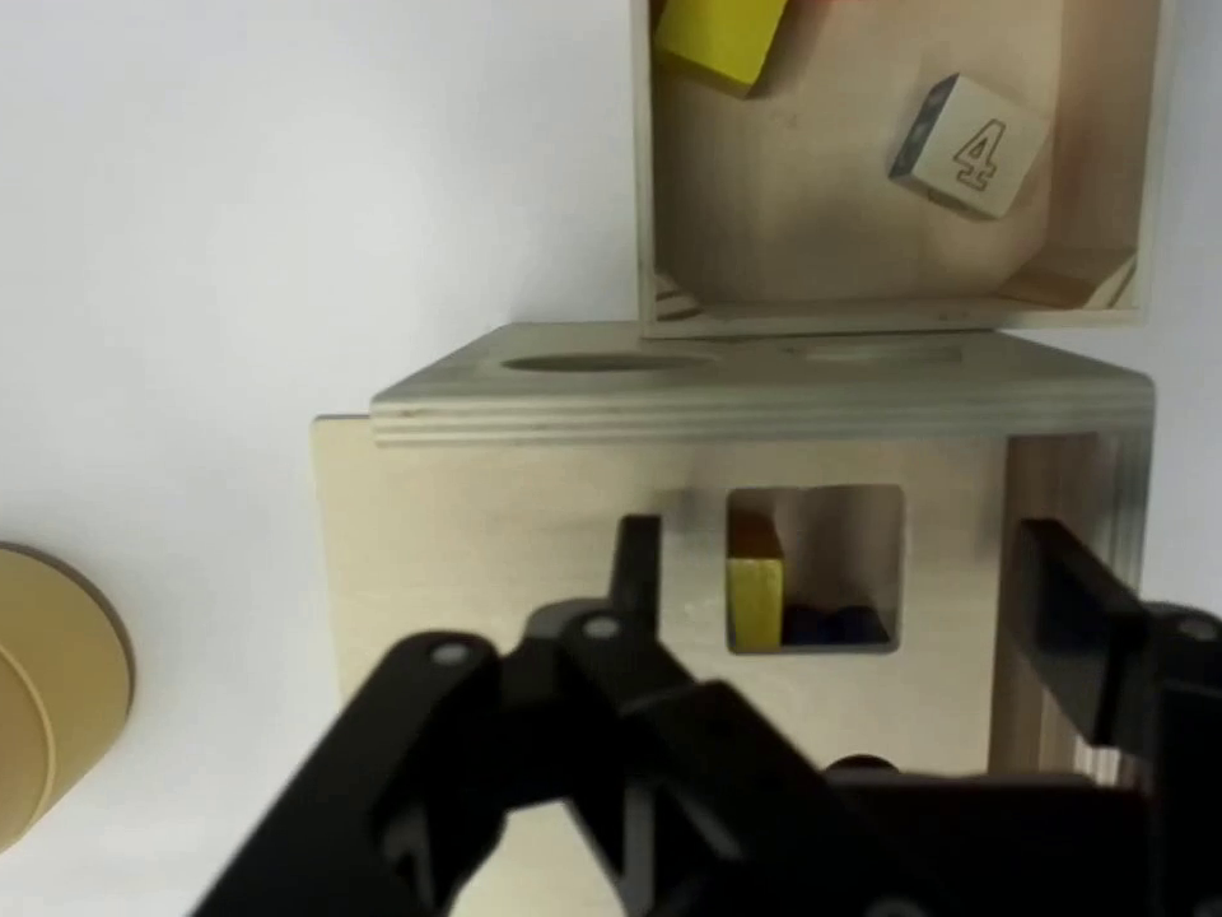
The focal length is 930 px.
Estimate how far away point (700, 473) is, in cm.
17.2
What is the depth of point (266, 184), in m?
0.293
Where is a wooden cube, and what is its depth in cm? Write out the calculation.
Location: (973, 147)
Edges: (914, 120), (1026, 178)
Apparent size = √((1026 − 914)² + (178 − 120)²) = 126 px
Physical size ≈ 3.7 cm
Distance from the camera = focal length × physical size ÷ apparent size = 930 × 3.7 ÷ 126 = 27.3 cm
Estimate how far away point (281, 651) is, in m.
0.333
